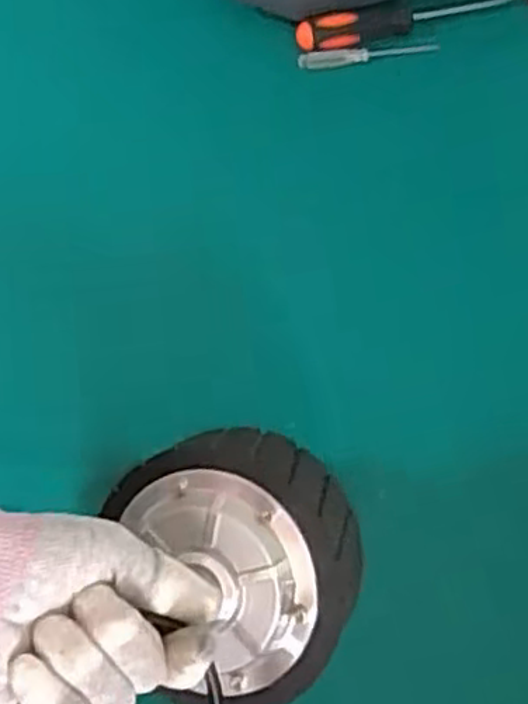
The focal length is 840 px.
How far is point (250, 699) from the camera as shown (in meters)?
0.412

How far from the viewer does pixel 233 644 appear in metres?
0.403

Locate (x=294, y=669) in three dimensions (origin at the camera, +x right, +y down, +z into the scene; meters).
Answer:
(0.012, 0.143, 0.408)

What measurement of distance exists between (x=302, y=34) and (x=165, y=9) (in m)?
0.209

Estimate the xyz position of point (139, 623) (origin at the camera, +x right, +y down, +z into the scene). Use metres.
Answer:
(-0.048, 0.102, 0.335)

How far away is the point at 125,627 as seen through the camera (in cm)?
33.1

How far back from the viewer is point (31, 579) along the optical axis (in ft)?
1.082

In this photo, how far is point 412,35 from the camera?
2.131ft

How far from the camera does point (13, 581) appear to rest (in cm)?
32.8

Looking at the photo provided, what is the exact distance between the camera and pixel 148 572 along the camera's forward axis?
35.1 centimetres

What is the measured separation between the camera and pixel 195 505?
1.325ft

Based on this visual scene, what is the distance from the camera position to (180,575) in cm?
36.0

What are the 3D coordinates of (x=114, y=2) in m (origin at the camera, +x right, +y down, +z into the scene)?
(-0.147, -0.343, 0.783)
